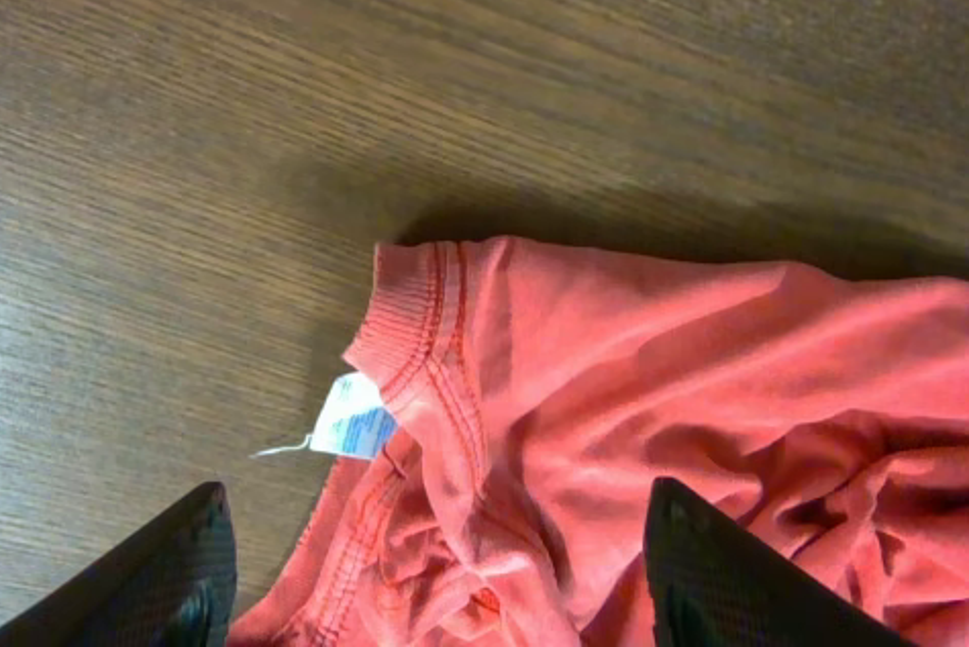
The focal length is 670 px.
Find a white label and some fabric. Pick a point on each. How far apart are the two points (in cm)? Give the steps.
White label: pixel (353, 423), depth ~ 19.9 cm
Fabric: pixel (865, 411), depth ~ 19.7 cm
Difference across the image ~ 15.4 cm
Depth difference = 19.9 - 19.7 = 0.2 cm
Distance = sqrt(difference across the image**2 + depth difference**2) = sqrt(15.4**2 + 0.2**2) = 15.4 cm
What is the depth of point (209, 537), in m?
0.085
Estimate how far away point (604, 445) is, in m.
0.183
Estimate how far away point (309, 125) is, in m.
0.179
